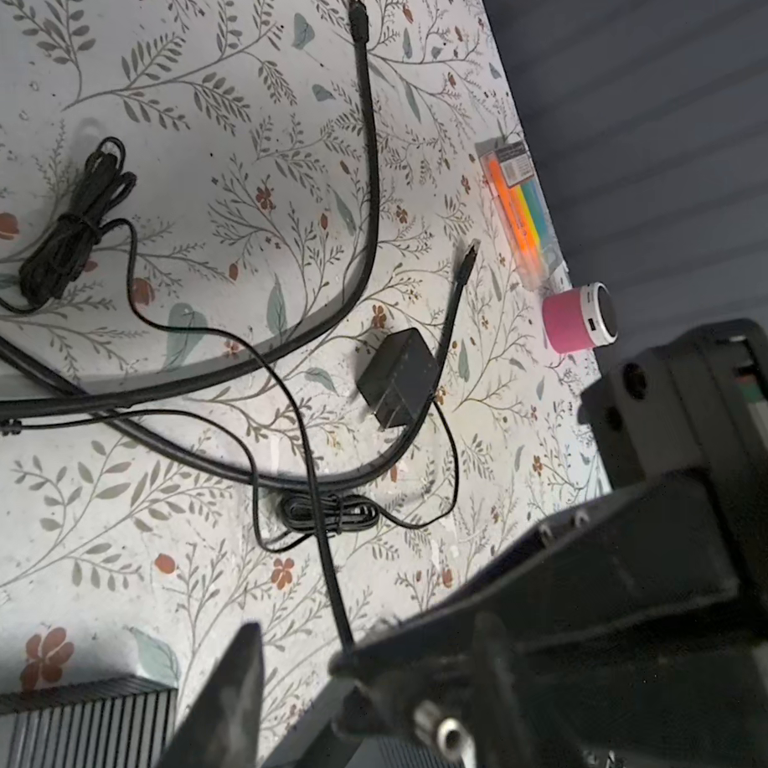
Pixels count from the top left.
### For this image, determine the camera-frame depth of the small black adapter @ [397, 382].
Approximately 33.0 centimeters

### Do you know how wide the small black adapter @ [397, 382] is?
Approximately 4.1 centimeters

